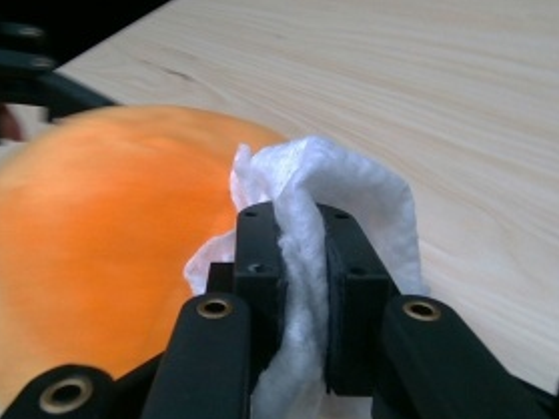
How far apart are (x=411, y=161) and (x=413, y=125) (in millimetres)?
30

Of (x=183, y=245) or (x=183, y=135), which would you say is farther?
(x=183, y=135)

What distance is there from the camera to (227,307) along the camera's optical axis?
2.70 inches

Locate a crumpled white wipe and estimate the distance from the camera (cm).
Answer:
[325, 185], 11.0 cm

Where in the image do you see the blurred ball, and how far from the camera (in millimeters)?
(95, 237), 103 millimeters

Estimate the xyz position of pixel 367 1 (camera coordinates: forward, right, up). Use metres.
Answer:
(0.372, 0.074, 0.177)

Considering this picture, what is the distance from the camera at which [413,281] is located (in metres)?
0.110

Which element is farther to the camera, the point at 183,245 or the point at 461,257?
the point at 461,257

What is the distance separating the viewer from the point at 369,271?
75mm

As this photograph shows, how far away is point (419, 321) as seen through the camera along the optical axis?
0.066 meters

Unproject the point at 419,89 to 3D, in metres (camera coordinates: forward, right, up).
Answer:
(0.264, 0.083, 0.072)

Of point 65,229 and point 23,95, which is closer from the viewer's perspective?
point 65,229

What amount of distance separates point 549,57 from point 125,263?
26.3 centimetres

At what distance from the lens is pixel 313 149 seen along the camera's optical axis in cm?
11.3

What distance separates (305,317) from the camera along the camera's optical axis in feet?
0.268

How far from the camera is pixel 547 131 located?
0.216 meters

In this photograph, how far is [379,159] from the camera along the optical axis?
0.757ft

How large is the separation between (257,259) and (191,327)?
0.019 meters

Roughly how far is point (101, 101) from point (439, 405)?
0.160 meters
